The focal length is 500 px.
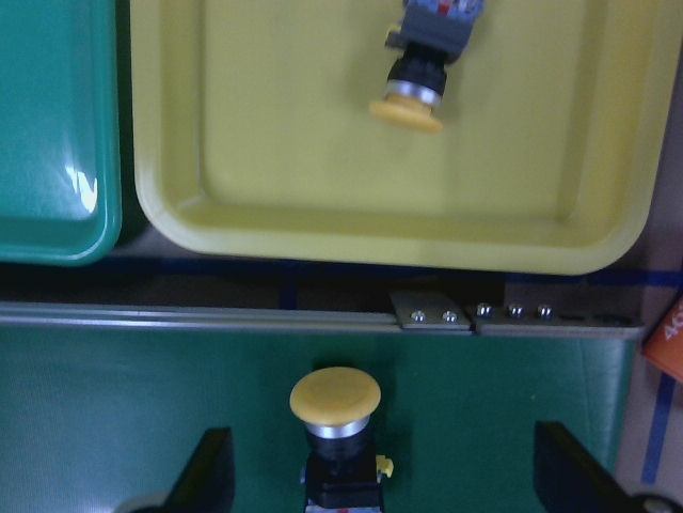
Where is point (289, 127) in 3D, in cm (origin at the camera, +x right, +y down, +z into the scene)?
(-3.0, -7.1, 27.2)

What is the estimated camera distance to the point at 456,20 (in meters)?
0.23

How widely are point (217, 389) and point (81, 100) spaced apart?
172 millimetres

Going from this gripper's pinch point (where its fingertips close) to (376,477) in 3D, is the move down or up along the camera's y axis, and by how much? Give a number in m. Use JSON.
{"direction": "down", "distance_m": 0.036}

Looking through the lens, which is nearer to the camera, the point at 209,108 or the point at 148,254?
the point at 209,108

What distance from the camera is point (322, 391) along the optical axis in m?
0.22

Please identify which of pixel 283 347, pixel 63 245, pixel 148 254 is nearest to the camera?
pixel 283 347

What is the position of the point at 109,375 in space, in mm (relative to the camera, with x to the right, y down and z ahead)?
(-111, 56, 235)

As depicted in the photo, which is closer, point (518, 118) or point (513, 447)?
point (513, 447)

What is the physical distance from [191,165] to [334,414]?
154mm

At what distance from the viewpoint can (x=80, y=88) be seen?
26.7 centimetres

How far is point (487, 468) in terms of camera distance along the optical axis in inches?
9.61

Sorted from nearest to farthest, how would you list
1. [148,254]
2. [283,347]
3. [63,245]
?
[283,347]
[63,245]
[148,254]

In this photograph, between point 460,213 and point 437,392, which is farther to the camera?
point 460,213

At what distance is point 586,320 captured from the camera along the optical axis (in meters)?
0.24

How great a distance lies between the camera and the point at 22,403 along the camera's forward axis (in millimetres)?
241

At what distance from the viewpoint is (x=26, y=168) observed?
27.7cm

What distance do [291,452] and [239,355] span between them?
2.22 inches

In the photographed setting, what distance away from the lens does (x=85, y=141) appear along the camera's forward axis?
273mm

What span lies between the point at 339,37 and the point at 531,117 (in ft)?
0.37

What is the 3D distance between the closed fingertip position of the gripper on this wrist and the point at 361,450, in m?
0.06

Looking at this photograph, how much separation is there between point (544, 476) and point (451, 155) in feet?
0.59

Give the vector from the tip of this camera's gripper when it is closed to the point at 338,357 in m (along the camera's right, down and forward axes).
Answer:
(-0.014, -0.011, 0.071)

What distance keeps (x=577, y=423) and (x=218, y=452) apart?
18.3cm

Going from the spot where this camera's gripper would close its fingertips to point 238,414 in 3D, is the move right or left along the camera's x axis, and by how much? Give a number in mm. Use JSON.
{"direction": "left", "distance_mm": 62}

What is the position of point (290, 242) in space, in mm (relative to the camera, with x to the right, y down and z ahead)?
(-28, -8, 258)

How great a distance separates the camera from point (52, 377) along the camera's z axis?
0.24m
